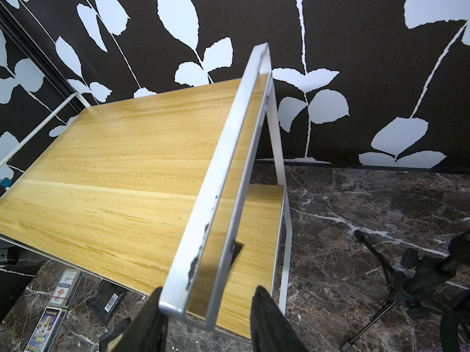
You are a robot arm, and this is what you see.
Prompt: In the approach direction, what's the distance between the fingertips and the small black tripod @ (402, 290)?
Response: 11.2 cm.

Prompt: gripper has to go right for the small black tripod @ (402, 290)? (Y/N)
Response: Y.

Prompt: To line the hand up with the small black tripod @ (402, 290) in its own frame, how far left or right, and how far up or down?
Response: Right by 25.7 cm; down by 14.8 cm.

